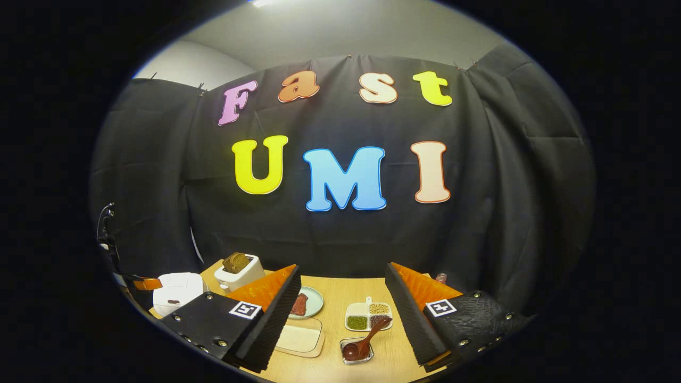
Operator: how far apart the point at <243, 115> and the point at <239, 173>
(Unit: millimetres) Roughly is fine. Tell me briefly.
Robot: As the crow flies, the point at <243, 115> to the point at <239, 173> is 366 millimeters.
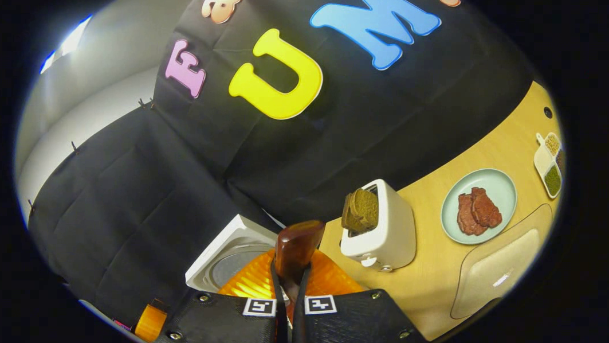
Operator: how far apart the wooden spoon at <295, 255> and the point at <164, 262>
(Unit: millimetres) Roughly is fine. Tell me briefly.
Robot: As the crow flies, the wooden spoon at <295, 255> to the point at <164, 262> is 1114 millimeters.
